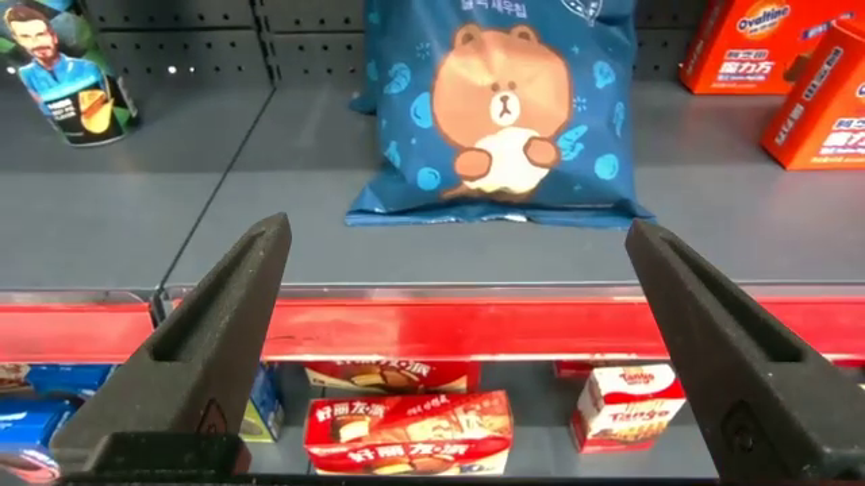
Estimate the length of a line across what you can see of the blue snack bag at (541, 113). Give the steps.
True size ~ 16.2 cm
Edge pixels: (379, 113), (629, 113)
Size in the image = 629 - 379 = 250 px
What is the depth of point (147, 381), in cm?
7.0
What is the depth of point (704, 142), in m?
0.392
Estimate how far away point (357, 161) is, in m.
0.364
